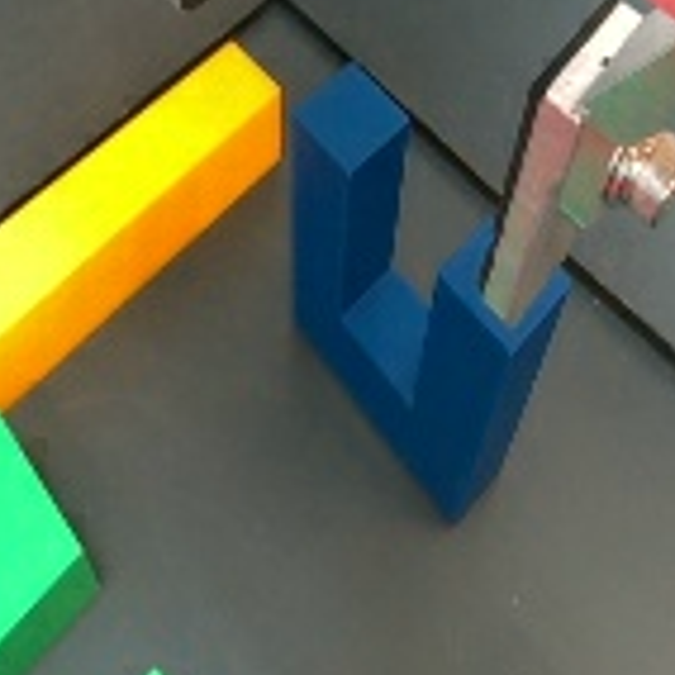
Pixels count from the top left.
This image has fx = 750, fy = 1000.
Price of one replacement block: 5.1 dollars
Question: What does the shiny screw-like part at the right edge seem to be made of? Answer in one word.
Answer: Metal

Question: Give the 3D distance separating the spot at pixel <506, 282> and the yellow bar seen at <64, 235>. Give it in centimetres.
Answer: 23.3

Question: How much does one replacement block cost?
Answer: 5.1 dollars

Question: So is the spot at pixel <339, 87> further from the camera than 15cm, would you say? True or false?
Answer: True.

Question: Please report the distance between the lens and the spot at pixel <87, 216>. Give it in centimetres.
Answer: 31.3

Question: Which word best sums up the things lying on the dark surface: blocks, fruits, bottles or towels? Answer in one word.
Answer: Blocks

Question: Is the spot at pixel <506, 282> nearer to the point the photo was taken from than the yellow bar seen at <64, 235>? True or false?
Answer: True.

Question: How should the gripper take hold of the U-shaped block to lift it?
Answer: Grip one upright arm firmly

